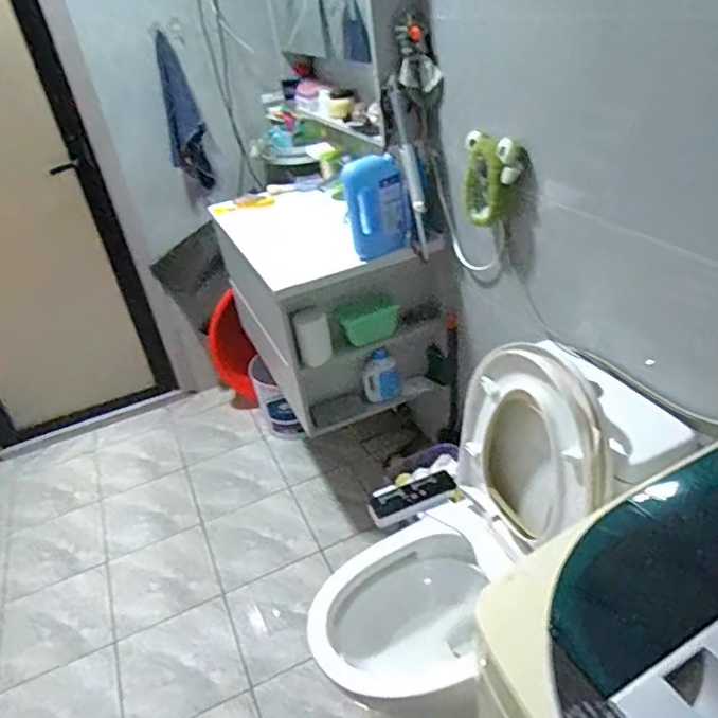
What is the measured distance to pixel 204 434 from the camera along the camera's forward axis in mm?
2180

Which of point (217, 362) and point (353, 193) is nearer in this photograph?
point (353, 193)

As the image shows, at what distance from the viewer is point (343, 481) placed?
77.14 inches

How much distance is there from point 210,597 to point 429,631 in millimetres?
690

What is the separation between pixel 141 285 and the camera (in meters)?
2.208

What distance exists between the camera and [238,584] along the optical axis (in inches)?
65.43

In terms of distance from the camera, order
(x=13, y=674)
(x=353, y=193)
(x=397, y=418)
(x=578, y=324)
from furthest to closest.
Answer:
(x=397, y=418)
(x=13, y=674)
(x=353, y=193)
(x=578, y=324)

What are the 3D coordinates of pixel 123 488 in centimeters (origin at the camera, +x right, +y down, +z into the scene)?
(-80.0, 44.0, 201.8)

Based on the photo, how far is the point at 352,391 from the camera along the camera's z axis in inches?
64.54

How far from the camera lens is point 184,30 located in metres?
1.723

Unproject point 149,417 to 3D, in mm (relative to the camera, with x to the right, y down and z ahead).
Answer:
(-799, 225, 2272)

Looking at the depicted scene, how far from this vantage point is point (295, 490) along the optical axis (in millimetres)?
1957

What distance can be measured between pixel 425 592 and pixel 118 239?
1.614 meters

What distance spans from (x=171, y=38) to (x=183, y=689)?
5.739 feet

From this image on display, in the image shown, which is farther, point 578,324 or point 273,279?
point 273,279

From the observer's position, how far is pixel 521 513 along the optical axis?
3.808 ft

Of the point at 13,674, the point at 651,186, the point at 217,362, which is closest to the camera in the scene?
the point at 651,186

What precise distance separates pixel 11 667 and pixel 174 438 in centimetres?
86.6

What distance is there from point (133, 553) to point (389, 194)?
1.302 meters

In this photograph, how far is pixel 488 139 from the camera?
117.4 centimetres

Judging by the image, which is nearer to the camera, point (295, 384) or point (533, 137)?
point (533, 137)

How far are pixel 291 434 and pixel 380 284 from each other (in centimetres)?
76.9

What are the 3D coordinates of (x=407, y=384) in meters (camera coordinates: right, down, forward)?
(0.137, 0.074, 1.693)
